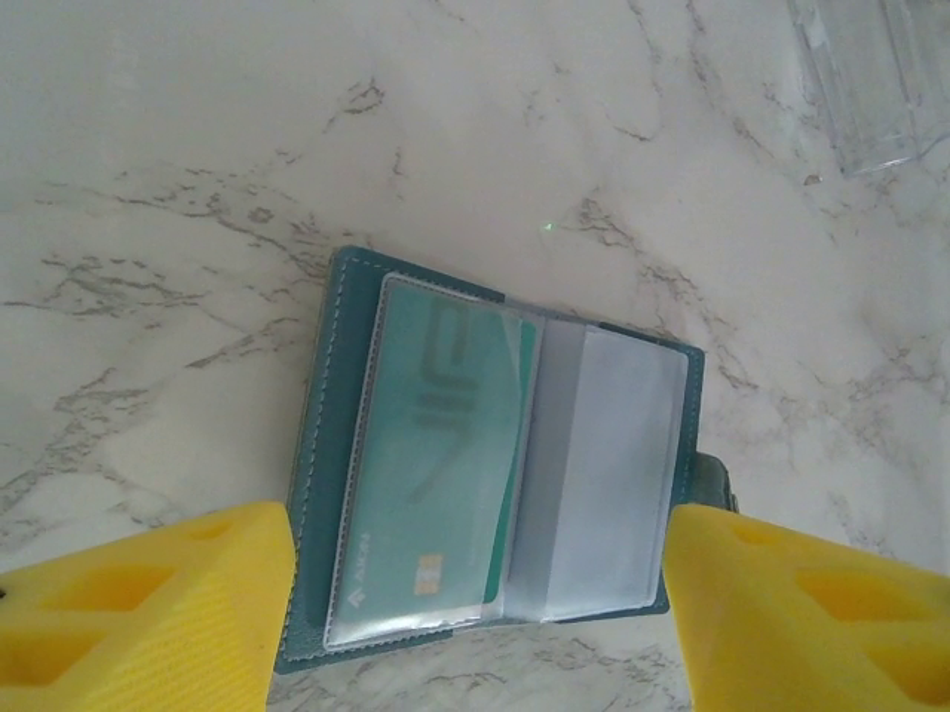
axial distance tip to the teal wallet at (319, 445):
4.1cm
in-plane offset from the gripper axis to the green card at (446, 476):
left: 0.9cm; down: 3.5cm
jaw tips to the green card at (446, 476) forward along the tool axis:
5.3cm
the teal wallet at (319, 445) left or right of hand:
left
